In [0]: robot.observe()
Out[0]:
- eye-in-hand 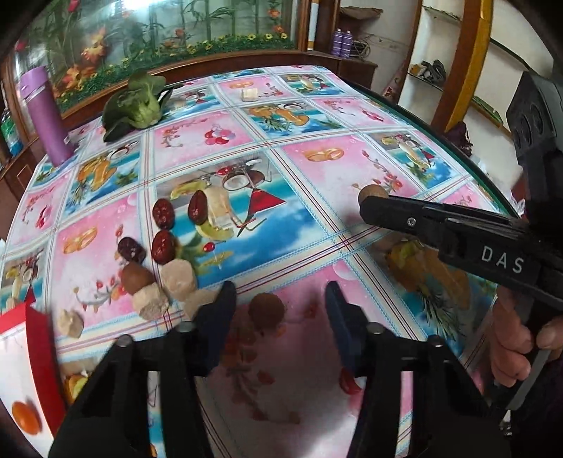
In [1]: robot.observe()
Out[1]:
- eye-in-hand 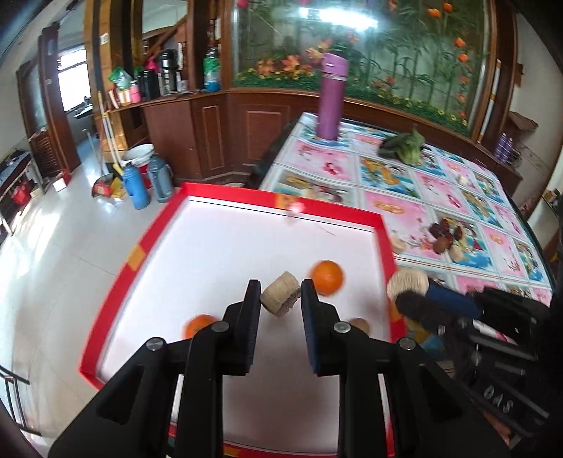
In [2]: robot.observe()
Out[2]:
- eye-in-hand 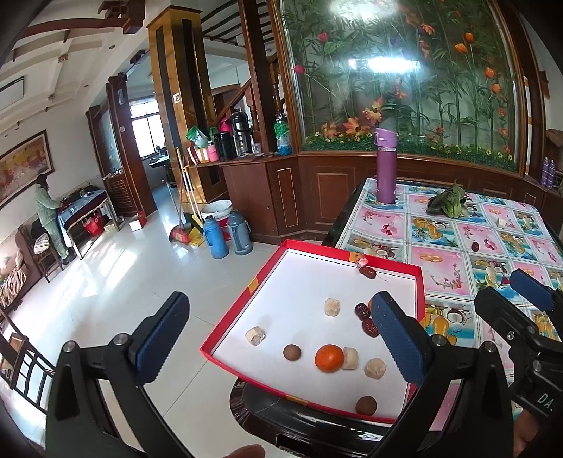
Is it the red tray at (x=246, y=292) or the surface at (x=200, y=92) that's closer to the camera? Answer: the red tray at (x=246, y=292)
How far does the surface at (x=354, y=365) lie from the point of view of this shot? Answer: 8.1in
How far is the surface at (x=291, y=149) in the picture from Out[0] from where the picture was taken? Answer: 9.4in
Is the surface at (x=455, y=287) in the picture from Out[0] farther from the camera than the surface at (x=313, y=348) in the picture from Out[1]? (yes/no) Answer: yes
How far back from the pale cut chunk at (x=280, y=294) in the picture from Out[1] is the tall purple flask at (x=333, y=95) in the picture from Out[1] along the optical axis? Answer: 12.4in
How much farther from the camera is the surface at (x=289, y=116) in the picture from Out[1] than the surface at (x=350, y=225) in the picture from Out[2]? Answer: 28.7in
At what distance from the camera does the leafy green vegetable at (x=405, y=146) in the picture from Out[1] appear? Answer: 16.6in
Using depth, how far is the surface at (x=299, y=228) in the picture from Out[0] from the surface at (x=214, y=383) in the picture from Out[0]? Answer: 5.1in
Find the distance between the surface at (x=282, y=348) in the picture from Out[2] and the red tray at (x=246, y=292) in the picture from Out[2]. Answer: 4.0in
